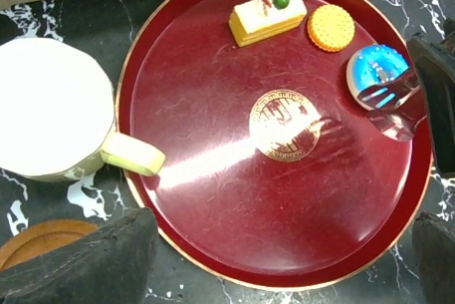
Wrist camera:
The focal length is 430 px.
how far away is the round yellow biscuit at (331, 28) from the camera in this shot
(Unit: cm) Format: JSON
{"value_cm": 42.9}

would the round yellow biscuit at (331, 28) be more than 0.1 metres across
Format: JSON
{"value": false}

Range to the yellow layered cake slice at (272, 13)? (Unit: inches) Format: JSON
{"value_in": 15.2}

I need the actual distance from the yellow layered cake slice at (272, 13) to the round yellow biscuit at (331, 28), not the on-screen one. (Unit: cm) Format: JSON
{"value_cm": 7.2}

